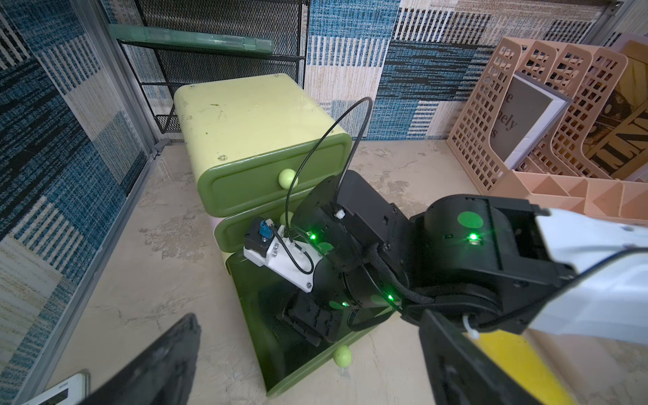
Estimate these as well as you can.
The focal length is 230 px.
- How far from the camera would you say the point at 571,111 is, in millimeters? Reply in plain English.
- In this image, the depth of the point at 571,111 is roughly 520 millimetres.
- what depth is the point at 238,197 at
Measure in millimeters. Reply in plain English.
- The distance from the camera to the point at 238,197 is 282 millimetres.
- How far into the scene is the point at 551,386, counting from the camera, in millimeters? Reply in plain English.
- In camera coordinates, the point at 551,386 has a depth of 306 millimetres.
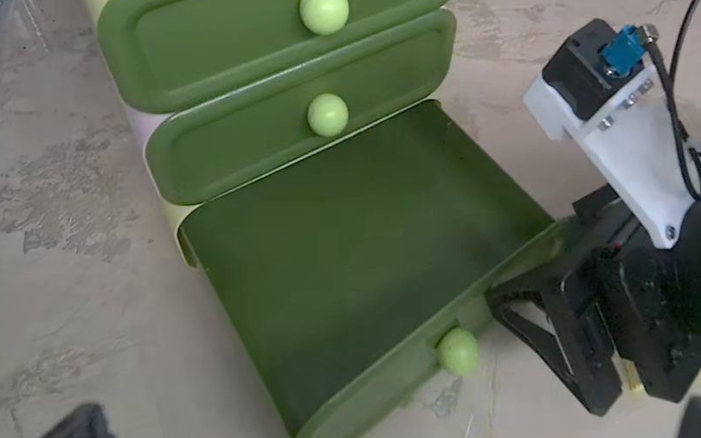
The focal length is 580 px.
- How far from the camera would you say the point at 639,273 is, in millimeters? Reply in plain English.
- In this image, the depth of the point at 639,273 is roughly 250 millimetres.
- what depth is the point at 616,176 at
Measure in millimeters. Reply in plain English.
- The distance from the camera to the point at 616,176 is 254 millimetres.
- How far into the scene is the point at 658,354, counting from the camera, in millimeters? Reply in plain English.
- In camera coordinates, the point at 658,354 has a depth of 251 millimetres.
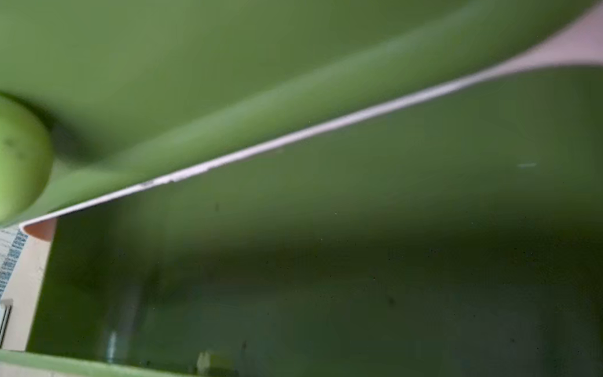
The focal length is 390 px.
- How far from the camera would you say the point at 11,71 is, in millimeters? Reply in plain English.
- In this image, the depth of the point at 11,71 is roughly 60 millimetres.
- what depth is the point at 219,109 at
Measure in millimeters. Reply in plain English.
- The distance from the camera to the point at 219,109 is 69 millimetres.
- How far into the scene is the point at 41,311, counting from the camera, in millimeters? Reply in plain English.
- In camera coordinates, the point at 41,311 has a depth of 158 millimetres.
